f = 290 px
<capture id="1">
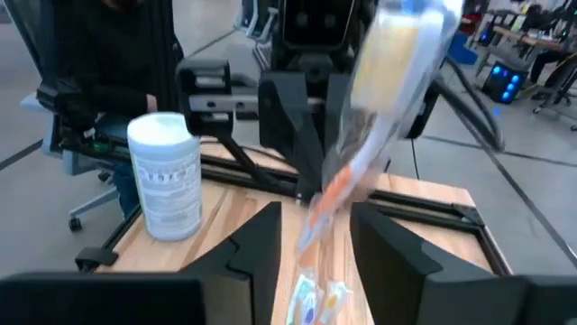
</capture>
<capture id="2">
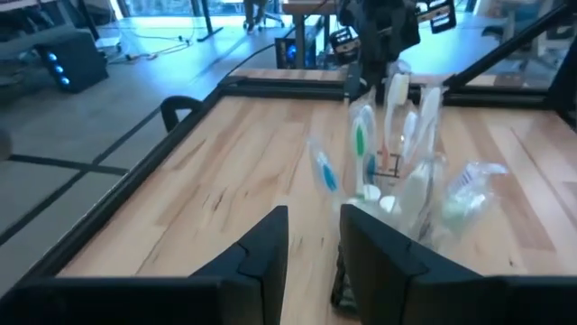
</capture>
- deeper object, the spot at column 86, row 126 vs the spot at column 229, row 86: spot at column 86, row 126
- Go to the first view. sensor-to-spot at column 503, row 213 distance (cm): 218.8
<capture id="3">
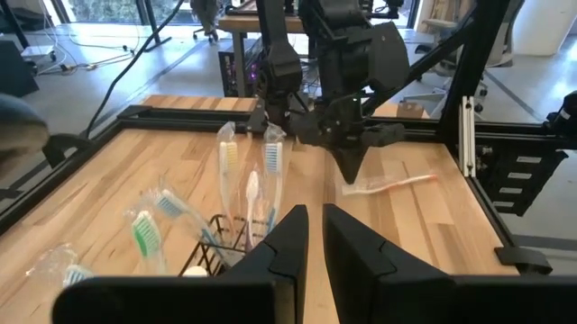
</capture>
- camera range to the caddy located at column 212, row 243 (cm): 28.8
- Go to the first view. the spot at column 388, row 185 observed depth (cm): 77.2
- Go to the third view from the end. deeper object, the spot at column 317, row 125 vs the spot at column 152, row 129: spot at column 152, row 129
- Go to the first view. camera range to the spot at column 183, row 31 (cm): 409.7
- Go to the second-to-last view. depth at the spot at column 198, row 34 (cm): 434.5
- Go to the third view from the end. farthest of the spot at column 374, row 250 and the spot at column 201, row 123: spot at column 201, row 123
